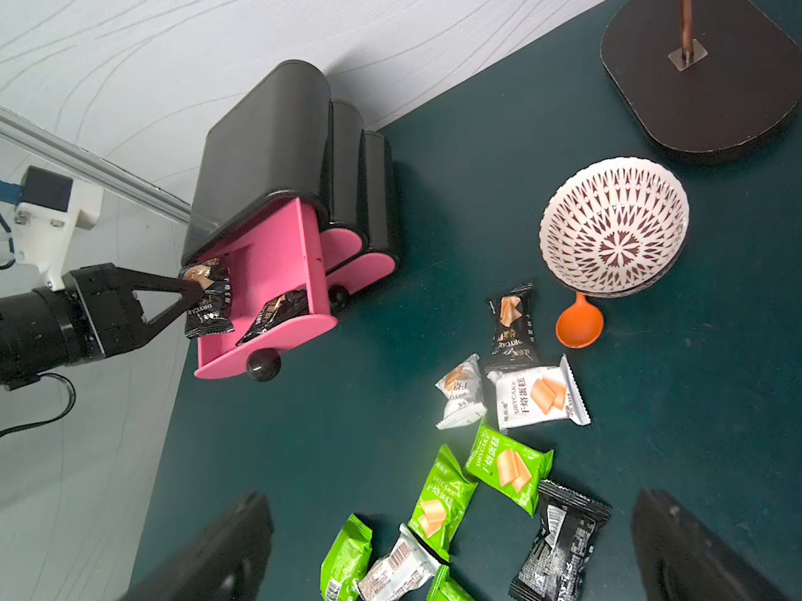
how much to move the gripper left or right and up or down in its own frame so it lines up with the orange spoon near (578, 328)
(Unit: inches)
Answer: Move 4.8 in right and 3.5 in down.
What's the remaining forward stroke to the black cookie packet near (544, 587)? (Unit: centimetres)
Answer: Approximately 11.0 cm.
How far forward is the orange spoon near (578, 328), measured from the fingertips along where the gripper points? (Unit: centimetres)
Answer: 24.1 cm ahead.
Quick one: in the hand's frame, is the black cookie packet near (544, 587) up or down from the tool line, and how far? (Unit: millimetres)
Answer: Go 227 mm down.
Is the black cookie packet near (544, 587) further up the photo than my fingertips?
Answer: No.
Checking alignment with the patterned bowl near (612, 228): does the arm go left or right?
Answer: Right for the patterned bowl near (612, 228).
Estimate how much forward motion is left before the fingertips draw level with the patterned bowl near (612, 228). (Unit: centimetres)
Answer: 28.3 cm ahead.
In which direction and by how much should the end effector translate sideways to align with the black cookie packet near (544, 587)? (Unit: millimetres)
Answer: Roughly 78 mm right.
